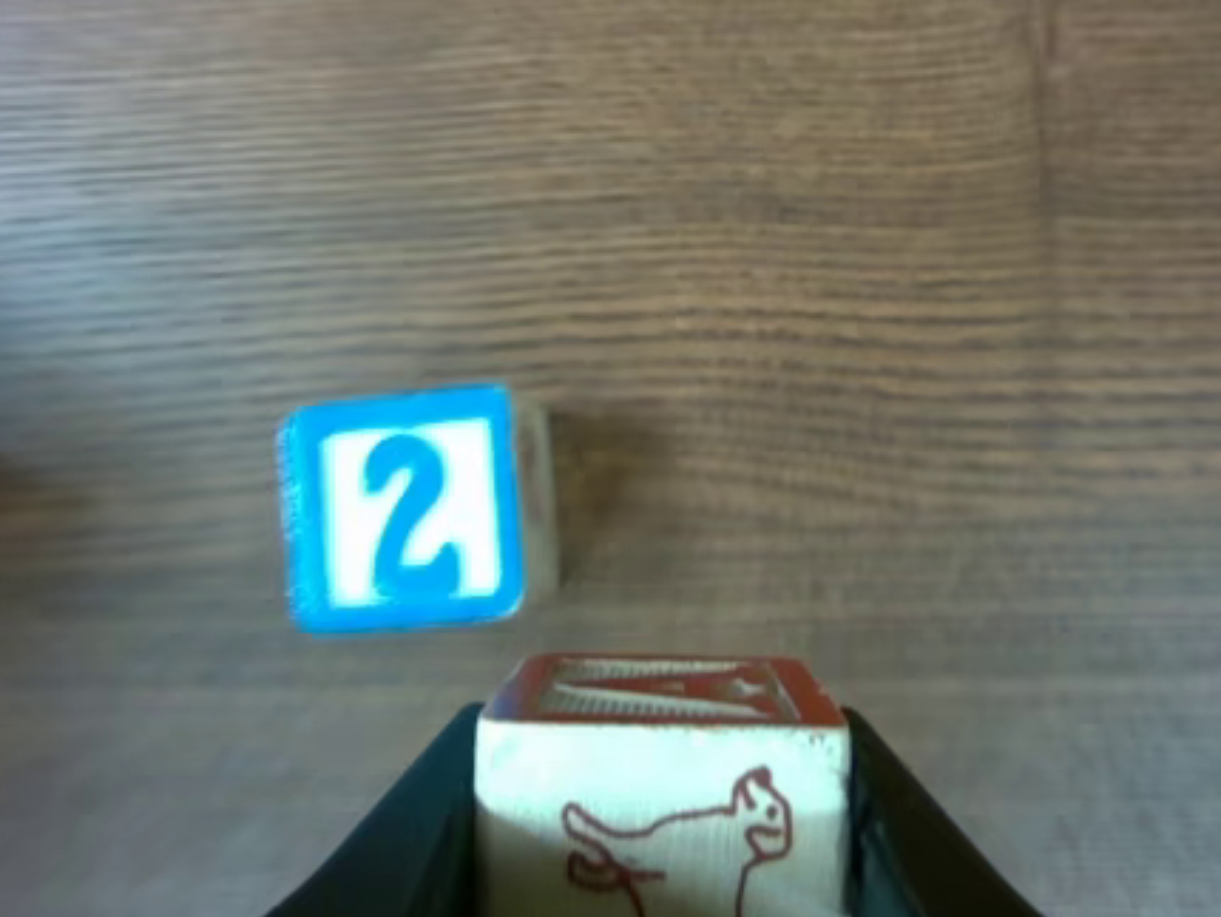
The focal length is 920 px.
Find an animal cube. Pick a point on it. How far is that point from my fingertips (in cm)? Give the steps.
Where the fingertips would meet: pixel (664, 754), depth ≈ 9.5 cm
Animal cube: pixel (660, 762), depth ≈ 7.1 cm
Ahead = object depth − fingertip depth = 7.1 − 9.5 = -2.4 cm
Right of the fingertips ≈ 0.0 cm
Down from the fingertips ≈ -0.8 cm
Distance = √(ahead² + right² + down²) = √((-2.4)² + 0.0² + (-0.8)²) = 2.5 cm
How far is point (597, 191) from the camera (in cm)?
15.0
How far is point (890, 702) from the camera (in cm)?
14.1
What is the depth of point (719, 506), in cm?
14.5
